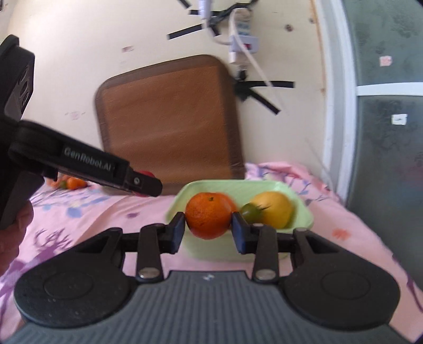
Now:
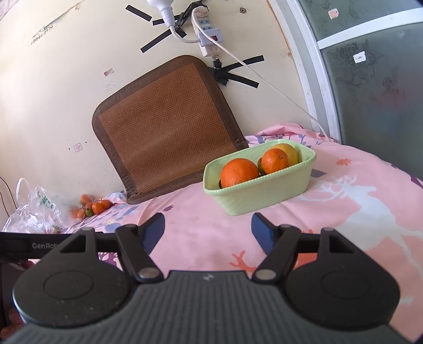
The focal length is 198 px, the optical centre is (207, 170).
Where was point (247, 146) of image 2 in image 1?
[243, 175]
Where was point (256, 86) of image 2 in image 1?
[275, 113]
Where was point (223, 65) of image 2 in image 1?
[247, 79]
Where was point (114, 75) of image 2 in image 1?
[132, 54]
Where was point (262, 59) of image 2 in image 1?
[292, 86]
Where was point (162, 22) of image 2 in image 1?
[200, 14]
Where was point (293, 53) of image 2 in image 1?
[327, 90]
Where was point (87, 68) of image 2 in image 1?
[109, 39]
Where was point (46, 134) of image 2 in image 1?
[50, 92]
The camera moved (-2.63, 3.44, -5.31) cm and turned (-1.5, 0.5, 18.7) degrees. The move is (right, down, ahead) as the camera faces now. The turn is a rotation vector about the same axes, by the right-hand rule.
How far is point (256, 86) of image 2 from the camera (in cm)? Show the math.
In image 1: (275, 113)
Lens distortion: too large to triangulate
Depth ≈ 52.6 cm
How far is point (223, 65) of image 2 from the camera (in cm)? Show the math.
In image 1: (247, 79)
Lens distortion: too large to triangulate
Depth ≈ 50.4 cm
